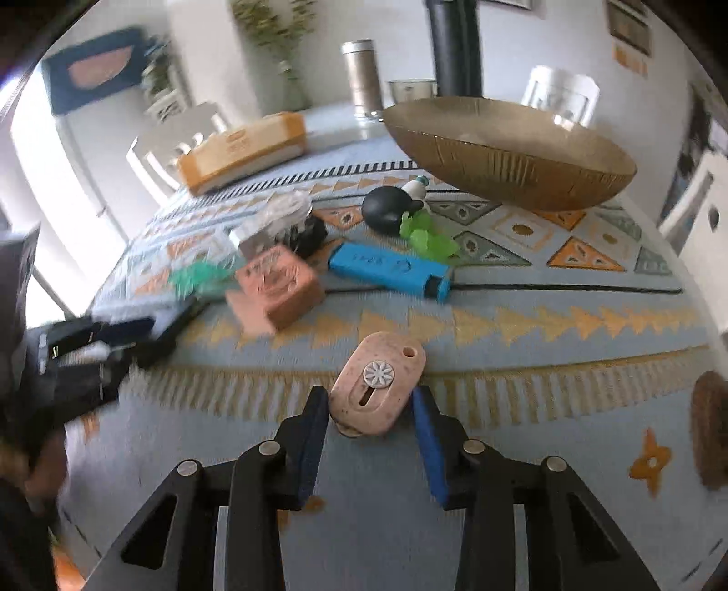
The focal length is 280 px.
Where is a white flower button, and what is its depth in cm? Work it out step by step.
Pixel: (378, 382)
Opposite edges: (362, 376), (394, 373)
Size in the image = sqrt((394 - 362)^2 + (376 - 373)^2) = 32 px
Physical size: about 1.4 cm
Depth = focal length * physical size / size in the image = 280 * 1.4 / 32 = 12.2 cm
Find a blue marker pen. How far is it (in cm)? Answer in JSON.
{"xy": [391, 268], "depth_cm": 16.6}
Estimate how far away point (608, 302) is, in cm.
13.9
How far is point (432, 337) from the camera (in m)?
0.147
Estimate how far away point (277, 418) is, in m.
0.132
